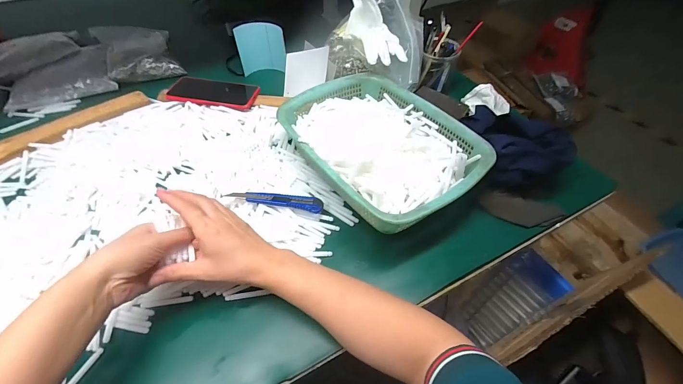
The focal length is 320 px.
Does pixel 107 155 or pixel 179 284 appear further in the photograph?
pixel 107 155

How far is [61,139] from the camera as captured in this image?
1.737 ft

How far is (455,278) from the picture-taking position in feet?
1.340

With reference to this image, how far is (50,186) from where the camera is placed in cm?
47.9

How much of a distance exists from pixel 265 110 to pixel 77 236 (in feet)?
1.137

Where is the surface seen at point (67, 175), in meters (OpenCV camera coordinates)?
(-0.421, -0.025, 0.486)

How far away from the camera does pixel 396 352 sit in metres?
0.315

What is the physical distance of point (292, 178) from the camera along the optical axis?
50.4 centimetres

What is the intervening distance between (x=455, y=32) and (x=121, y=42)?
2.285 meters

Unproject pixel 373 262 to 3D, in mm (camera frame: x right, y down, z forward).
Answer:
(43, 95, 423)

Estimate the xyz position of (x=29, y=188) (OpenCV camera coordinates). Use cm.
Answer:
(-47.7, -0.6, 48.3)

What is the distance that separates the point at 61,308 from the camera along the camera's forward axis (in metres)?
0.259

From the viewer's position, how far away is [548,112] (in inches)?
48.08

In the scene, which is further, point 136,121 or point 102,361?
point 136,121

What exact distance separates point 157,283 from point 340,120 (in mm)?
335

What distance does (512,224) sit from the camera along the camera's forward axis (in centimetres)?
46.4

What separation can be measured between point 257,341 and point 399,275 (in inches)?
7.47

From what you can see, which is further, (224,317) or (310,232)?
(310,232)

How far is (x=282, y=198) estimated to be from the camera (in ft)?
1.506

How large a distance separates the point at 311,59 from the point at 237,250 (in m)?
0.412

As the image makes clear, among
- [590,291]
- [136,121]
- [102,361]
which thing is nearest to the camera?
[102,361]

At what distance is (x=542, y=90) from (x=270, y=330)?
1875mm

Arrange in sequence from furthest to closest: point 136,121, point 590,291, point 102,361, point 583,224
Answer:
point 583,224, point 136,121, point 590,291, point 102,361
